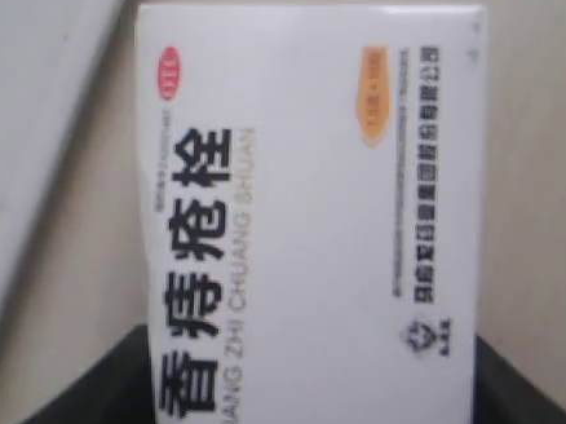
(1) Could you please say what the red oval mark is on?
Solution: The red oval mark is on the white box.
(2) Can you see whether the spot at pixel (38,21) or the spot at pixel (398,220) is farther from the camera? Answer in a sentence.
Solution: For the spot at pixel (38,21) versus the spot at pixel (398,220), the deeper object is the spot at pixel (38,21).
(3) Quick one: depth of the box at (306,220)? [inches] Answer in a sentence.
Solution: The camera sees the box at (306,220) at a depth of 3.4 inches.
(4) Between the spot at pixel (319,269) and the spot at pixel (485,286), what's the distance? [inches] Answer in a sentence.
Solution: A straight line from the spot at pixel (319,269) to the spot at pixel (485,286) would be 2.0 inches long.
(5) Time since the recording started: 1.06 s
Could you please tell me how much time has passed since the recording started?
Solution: 1.06 s have passed since the recording started.
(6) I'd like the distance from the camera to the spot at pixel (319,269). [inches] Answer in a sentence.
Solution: Judging by eye, the spot at pixel (319,269) is 3.4 inches from the camera.
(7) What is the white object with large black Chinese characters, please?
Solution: A medicine box
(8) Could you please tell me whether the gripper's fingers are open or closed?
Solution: The gripper is open, with its two dark fingers apart.
